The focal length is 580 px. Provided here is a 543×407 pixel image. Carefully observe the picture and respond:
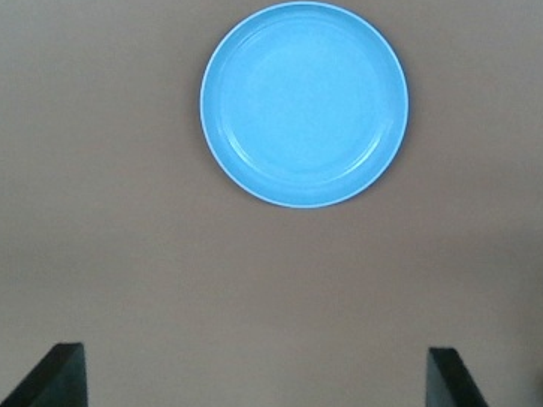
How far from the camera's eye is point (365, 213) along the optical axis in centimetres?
59.0

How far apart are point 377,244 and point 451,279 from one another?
0.281 feet

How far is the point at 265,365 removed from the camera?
0.64 m

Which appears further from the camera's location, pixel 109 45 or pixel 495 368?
pixel 495 368

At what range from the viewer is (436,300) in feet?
2.00

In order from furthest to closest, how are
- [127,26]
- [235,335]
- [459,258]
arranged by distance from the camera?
[235,335]
[459,258]
[127,26]

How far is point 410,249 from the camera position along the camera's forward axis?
59.7 centimetres

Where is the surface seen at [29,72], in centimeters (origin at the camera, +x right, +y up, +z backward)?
(-24.0, 13.0, -57.4)

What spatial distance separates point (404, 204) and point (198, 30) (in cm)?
26.8

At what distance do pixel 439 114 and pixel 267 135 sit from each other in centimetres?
17.0

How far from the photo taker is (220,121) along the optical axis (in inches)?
22.14

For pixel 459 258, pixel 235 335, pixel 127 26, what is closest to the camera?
pixel 127 26

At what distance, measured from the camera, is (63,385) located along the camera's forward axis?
14.2 centimetres

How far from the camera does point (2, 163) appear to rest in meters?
0.60

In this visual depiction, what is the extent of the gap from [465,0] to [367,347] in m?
0.37

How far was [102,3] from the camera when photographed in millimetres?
551

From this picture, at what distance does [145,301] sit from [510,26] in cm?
46.4

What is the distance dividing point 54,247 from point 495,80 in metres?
0.48

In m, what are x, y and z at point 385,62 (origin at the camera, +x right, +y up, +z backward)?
(0.108, 0.134, -0.534)

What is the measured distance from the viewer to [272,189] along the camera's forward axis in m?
0.57

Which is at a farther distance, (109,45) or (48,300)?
(48,300)

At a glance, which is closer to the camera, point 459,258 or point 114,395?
point 459,258

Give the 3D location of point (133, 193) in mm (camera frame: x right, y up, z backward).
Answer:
(-140, 11, -601)
